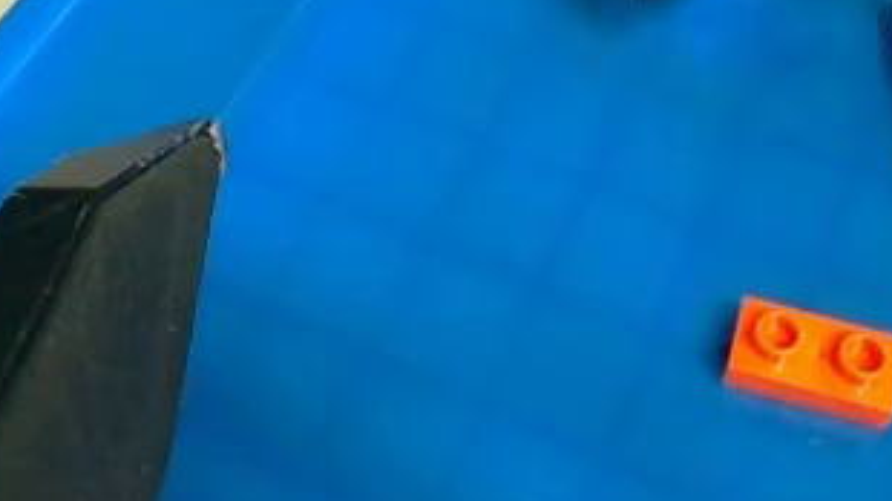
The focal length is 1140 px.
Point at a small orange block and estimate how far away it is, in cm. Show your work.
Pixel: (833, 367)
Edges: (806, 408), (829, 319)
Size in pixels = √((829 - 806)² + (408 - 319)²) = 92 px
Physical size ≈ 1.6 cm
Distance = focal length · physical size / size in pixels = 1140 · 1.6 / 92 = 19.8 cm
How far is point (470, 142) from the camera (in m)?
0.23
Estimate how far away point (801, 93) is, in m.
0.24
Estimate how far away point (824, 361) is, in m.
0.20
